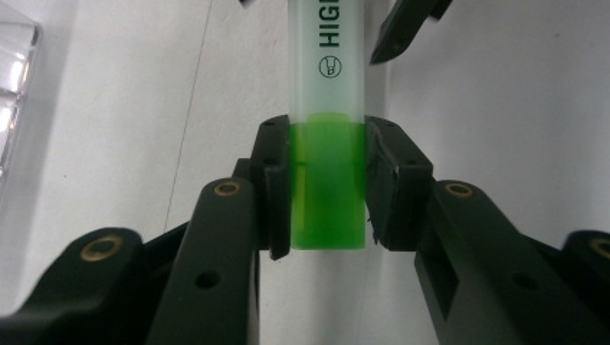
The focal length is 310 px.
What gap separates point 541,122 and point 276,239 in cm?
11.6

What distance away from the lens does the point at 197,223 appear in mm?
66

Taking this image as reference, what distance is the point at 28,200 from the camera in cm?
16.0

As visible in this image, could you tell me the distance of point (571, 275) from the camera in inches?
2.49

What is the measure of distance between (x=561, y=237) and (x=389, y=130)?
8.3cm

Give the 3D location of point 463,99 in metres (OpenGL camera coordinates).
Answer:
(0.067, 0.031, -0.131)

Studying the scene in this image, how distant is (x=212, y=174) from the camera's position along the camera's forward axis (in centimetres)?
14.5

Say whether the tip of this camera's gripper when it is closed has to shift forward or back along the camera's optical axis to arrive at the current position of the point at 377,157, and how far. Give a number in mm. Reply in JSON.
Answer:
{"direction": "back", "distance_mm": 18}

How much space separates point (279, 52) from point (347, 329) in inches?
4.96

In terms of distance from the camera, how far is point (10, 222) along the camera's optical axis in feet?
0.53

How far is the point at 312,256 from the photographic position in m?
0.13

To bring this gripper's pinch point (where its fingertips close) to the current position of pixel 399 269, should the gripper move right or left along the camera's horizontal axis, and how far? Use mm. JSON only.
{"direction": "right", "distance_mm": 33}

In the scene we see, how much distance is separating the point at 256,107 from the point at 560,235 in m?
0.13

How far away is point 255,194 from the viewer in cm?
7.8

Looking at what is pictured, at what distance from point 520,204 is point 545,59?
0.06m

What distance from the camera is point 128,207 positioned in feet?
0.49

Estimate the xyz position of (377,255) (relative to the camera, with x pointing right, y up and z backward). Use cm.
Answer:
(3.0, -3.4, -12.8)

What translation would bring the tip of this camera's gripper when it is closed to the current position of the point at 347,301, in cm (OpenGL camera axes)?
(1.3, -5.7, -2.0)

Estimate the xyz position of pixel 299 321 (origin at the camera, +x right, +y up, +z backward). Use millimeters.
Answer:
(-2, -62, -130)

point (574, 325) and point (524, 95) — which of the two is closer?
point (574, 325)

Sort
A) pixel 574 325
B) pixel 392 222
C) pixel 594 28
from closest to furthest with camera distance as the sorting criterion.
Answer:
pixel 574 325, pixel 392 222, pixel 594 28

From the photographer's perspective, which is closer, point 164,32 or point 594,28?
point 594,28

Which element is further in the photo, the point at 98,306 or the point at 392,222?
the point at 392,222

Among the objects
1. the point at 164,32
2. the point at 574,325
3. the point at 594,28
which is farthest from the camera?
the point at 164,32

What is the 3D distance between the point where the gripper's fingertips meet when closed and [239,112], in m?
0.06

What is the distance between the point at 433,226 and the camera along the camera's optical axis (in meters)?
0.08

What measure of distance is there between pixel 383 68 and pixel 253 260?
4.31 inches
